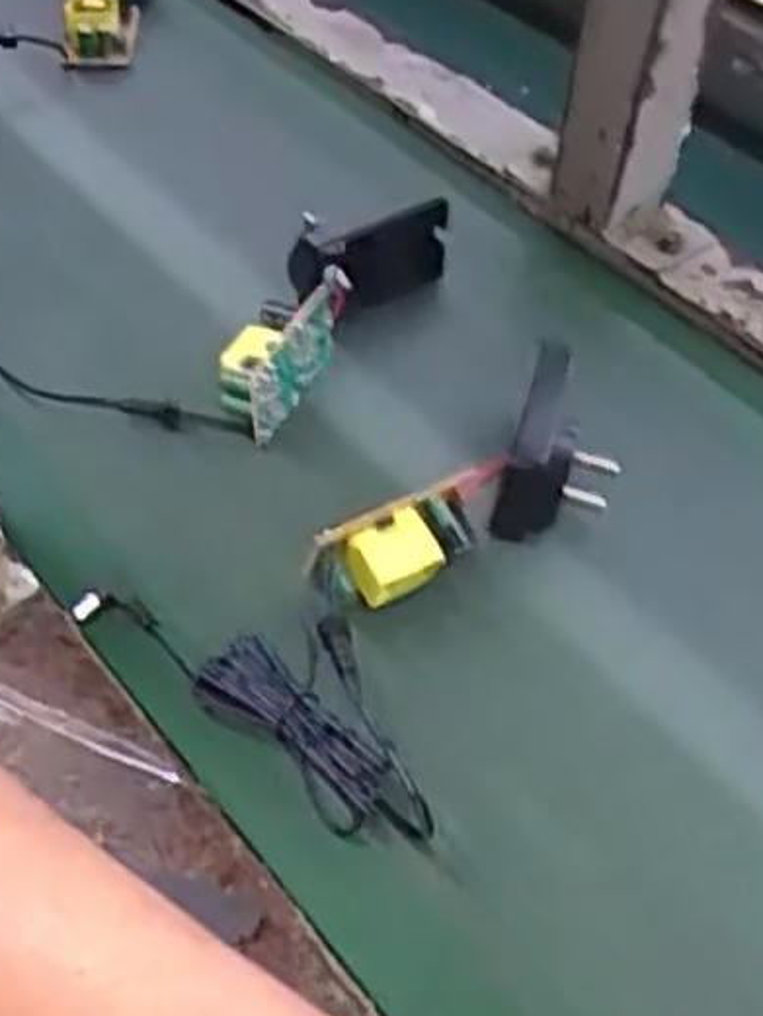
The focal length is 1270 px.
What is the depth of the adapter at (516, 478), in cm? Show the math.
Edges: (309, 573), (570, 352)
True span ≈ 12.0 cm
Apparent span = √((570 − 309)² + (573 − 352)²) = 342 px
Depth = focal length × true span ÷ apparent span = 1270 × 12.0 ÷ 342 = 44.6 cm
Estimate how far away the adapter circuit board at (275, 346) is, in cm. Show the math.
Edges: (340, 272), (231, 413)
True span ≈ 7.0 cm
Apparent span = √((340 − 231)² + (413 − 272)²) = 178 px
Depth = focal length × true span ÷ apparent span = 1270 × 7.0 ÷ 178 = 49.9 cm
